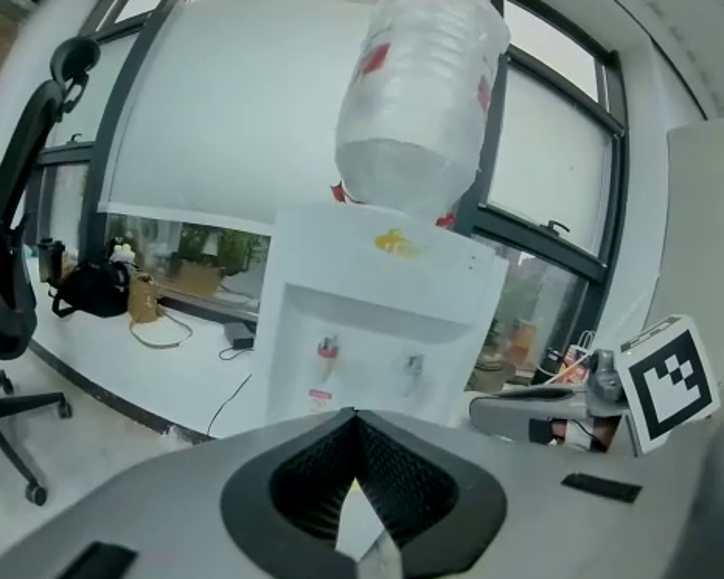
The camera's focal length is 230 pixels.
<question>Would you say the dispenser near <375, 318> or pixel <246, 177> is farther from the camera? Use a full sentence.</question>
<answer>Comparing the dispenser near <375, 318> with pixel <246, 177>, the object at greater depth is pixel <246, 177>.</answer>
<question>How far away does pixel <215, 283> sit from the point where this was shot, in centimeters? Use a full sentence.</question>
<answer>The distance between the lens and pixel <215, 283> is 97.8 cm.</answer>
